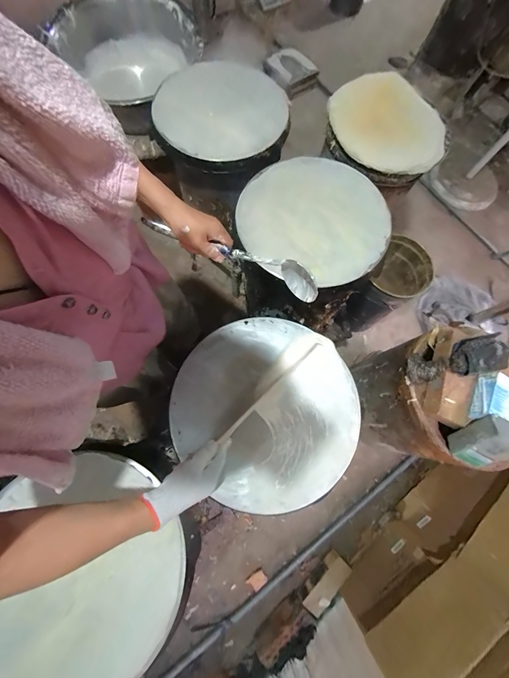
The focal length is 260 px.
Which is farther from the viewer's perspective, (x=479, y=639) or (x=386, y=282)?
(x=386, y=282)

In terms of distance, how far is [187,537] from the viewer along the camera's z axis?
49.5 cm

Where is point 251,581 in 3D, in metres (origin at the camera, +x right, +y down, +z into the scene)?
(-0.013, 1.009, 1.100)

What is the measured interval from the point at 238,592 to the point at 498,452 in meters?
1.124

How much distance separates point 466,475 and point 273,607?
913 mm

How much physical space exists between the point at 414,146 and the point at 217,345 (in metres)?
0.879

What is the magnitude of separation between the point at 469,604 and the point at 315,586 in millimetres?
528

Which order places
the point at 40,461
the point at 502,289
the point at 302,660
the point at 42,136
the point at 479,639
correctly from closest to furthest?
the point at 42,136 → the point at 40,461 → the point at 479,639 → the point at 302,660 → the point at 502,289

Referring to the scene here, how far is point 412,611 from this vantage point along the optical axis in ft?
2.660

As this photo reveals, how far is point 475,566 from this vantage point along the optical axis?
0.819 meters

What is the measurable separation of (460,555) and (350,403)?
796 mm

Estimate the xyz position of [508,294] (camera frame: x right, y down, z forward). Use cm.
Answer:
(150.5, -26.7, 156.8)

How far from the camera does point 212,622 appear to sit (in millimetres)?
1062

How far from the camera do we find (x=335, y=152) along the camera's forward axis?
84.9 centimetres

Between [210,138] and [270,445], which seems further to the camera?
[210,138]

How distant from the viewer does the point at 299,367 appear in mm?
568

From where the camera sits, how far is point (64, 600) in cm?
45.0

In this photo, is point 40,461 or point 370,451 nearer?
point 40,461

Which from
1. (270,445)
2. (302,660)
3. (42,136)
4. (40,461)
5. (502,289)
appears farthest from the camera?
(502,289)

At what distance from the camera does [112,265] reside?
29.0cm

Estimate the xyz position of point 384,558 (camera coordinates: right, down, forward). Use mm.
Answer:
(537, 906, 1090)

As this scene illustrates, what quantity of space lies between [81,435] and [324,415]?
0.430 meters

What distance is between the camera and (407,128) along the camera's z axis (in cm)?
85.3
